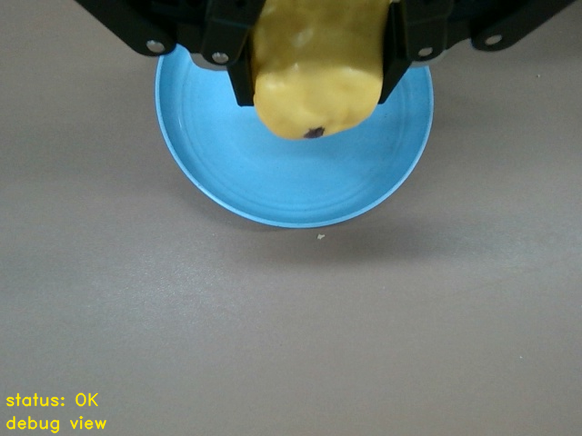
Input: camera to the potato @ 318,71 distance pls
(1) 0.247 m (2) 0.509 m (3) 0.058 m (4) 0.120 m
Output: 4
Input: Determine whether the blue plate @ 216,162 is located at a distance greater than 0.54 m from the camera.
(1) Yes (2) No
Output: 2
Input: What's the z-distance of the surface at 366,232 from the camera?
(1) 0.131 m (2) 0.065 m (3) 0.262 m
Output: 3
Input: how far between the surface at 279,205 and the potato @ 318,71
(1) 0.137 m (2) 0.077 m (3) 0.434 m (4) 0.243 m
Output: 1
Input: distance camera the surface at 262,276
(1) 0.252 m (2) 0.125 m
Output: 1
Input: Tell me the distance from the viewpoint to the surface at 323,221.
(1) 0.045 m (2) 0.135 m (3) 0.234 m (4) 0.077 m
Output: 3
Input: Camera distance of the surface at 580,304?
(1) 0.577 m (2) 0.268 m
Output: 2
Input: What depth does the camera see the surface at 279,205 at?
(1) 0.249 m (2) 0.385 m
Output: 1
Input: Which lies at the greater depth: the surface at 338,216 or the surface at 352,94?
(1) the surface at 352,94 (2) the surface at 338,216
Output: 2
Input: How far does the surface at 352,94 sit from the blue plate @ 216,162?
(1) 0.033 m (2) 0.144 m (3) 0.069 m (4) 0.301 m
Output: 2
